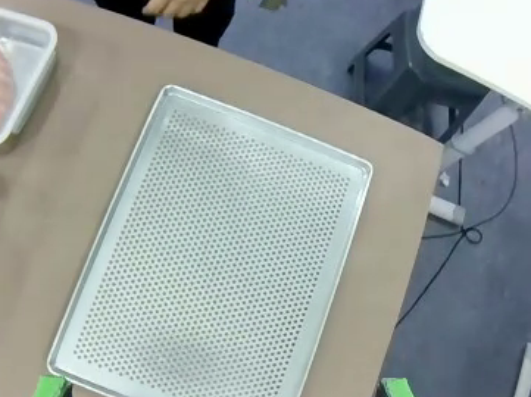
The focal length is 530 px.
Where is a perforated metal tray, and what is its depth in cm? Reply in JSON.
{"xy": [197, 312], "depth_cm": 65.7}
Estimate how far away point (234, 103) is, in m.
0.713
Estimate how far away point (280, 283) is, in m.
0.673
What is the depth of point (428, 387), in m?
1.575
